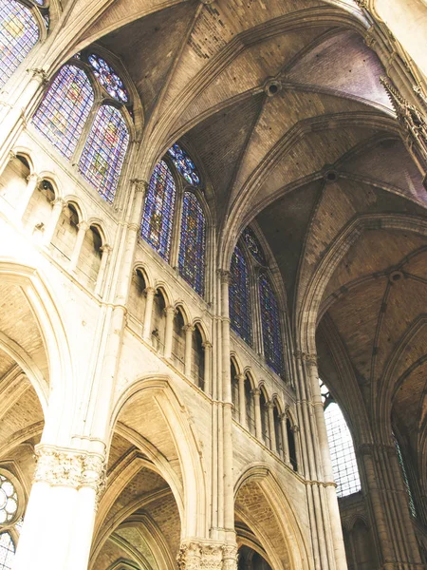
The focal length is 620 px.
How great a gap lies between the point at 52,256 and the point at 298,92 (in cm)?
979

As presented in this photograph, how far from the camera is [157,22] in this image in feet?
52.5

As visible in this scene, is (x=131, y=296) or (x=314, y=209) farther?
(x=314, y=209)

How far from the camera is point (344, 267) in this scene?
20859mm

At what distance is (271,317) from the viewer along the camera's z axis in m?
18.8

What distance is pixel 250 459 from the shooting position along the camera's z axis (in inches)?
529

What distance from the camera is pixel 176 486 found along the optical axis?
12.4 metres

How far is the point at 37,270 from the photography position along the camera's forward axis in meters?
10.0

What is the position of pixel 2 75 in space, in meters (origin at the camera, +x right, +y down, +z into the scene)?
(-4.13, -4.10, 12.05)

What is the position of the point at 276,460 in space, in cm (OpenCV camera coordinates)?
(149, 415, 1457)

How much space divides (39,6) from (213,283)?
7.64 m

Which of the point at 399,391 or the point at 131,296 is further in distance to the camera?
the point at 399,391

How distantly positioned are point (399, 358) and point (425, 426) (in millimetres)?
3744

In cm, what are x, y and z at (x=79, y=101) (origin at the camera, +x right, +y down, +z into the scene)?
(-313, -428, 1433)

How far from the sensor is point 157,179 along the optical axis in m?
16.1

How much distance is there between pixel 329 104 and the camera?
17.1m

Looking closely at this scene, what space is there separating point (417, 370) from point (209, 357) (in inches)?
493

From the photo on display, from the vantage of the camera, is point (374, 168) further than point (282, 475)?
Yes

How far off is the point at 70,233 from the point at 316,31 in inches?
350

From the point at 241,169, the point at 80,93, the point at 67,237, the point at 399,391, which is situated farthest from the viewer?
the point at 399,391

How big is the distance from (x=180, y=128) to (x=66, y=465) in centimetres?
1001

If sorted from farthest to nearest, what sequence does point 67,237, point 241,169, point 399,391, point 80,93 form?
point 399,391
point 241,169
point 80,93
point 67,237

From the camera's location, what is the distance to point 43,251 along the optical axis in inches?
409
